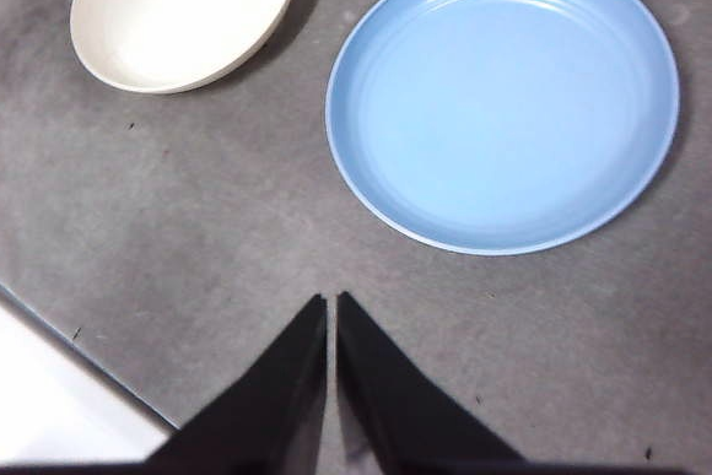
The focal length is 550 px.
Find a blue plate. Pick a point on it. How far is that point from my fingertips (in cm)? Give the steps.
Where the fingertips would meet: at (333, 311), depth ≈ 12.3 cm
Blue plate: at (503, 93), depth ≈ 34.7 cm
Ahead = object depth - fingertip depth = 34.7 - 12.3 = 22.4 cm
Right of the fingertips ≈ 10.9 cm
Down from the fingertips ≈ -8.3 cm
Straight-line distance = √(ahead² + right² + down²) = √(22.4² + 10.9² + (-8.3)²) = 26.3 cm
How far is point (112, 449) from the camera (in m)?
0.344
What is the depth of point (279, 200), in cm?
37.3
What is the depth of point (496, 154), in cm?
33.5
